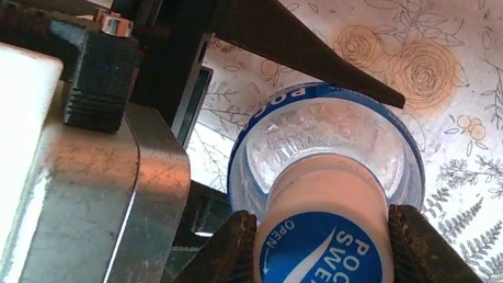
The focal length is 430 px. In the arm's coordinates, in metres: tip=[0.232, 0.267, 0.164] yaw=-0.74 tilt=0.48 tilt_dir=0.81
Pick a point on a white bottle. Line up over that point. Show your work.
White bottle: at (323, 157)
Going straight down, the gripper lands at: (320, 230)
Offset right in the picture ≈ 0.001 m
Offset up in the picture ≈ 0.015 m
Picture right, in the arm's axes = (cos(yaw), sin(yaw)) = (cos(-0.74), sin(-0.74)) = (0.738, -0.674)
Picture up, in the arm's axes = (-sin(yaw), cos(yaw)) = (0.674, 0.738)
Move = offset right × picture right + offset up × picture up = 0.001 × (0.738, -0.674) + 0.015 × (0.674, 0.738) = (0.011, 0.010) m
Target = tip + move = (0.232, 0.267) + (0.011, 0.010) = (0.243, 0.277) m
Length of the move = √(0.011² + 0.010²) = 0.015 m
Already lined up (within 0.02 m)? 0.015 < 0.02, so yes
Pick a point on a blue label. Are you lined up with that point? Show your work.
Blue label: at (321, 269)
Going straight down, the gripper lands at: (320, 230)
Offset right in the picture ≈ 0.000 m
Offset up in the picture ≈ -0.005 m
Picture right, in the arm's axes = (cos(yaw), sin(yaw)) = (cos(-0.74), sin(-0.74)) = (0.738, -0.674)
Picture up, in the arm's axes = (-sin(yaw), cos(yaw)) = (0.674, 0.738)
Move = offset right × picture right + offset up × picture up = 0.000 × (0.738, -0.674) + (-0.005) × (0.674, 0.738) = (-0.003, -0.004) m
Target = tip + move = (0.232, 0.267) + (-0.003, -0.004) = (0.229, 0.263) m
Length of the move = √((-0.003)² + (-0.004)²) = 0.005 m
Lined up (within 0.02 m)? 0.005 < 0.02, so yes
